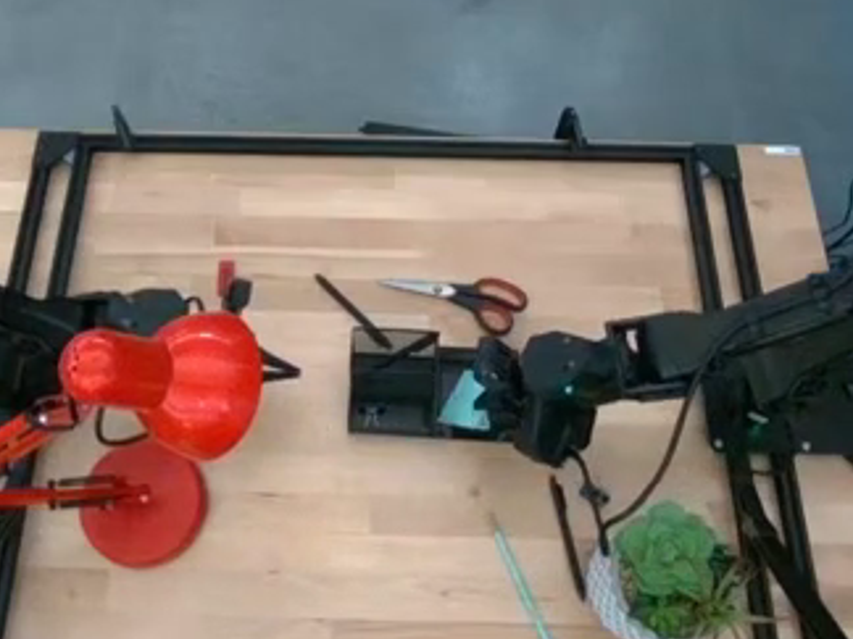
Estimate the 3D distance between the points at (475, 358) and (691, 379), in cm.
21.6
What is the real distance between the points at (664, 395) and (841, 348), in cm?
18.7
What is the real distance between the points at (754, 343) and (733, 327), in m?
0.022
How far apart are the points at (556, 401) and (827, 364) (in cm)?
27.1
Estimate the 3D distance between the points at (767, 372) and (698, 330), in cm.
18.1
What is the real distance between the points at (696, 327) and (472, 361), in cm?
22.8
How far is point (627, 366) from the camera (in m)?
0.812
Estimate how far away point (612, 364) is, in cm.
81.1
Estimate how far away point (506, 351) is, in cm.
90.5
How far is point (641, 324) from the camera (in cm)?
82.5
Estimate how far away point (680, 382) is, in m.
0.796
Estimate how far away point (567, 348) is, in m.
0.796
